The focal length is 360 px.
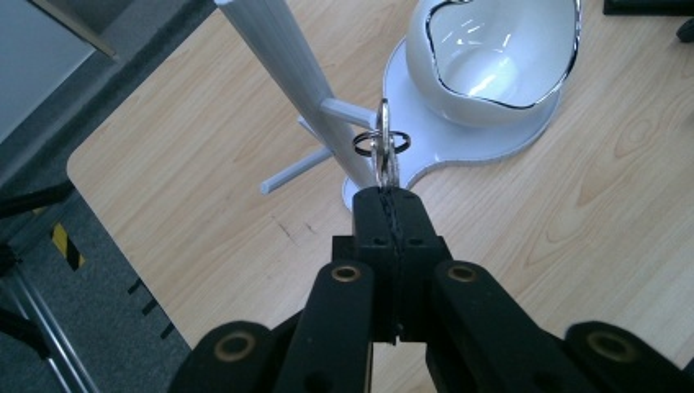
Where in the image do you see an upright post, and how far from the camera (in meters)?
(280, 49), 0.130 meters

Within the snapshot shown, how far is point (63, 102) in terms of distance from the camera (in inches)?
47.63

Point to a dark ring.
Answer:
[403, 143]

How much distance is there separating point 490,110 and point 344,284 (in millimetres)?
239

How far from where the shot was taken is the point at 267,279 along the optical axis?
1.143 ft

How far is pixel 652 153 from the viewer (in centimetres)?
30.7

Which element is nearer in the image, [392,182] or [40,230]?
[392,182]

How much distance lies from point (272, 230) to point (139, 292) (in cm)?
91.7

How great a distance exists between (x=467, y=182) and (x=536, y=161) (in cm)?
6.5

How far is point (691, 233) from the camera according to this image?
0.940ft

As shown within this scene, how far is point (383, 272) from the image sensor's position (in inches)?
3.26

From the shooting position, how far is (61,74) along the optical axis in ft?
3.835

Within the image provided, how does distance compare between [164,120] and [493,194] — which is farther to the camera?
[164,120]

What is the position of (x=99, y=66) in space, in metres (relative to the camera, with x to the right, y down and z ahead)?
(-0.863, -0.454, 1.230)

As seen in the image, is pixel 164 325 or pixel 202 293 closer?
pixel 202 293

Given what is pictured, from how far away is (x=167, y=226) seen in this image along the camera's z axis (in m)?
0.386

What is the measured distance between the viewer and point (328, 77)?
1.285 feet

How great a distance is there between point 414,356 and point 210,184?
0.888 ft

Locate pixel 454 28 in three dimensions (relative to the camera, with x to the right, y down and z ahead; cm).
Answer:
(9.6, -14.8, 31.2)
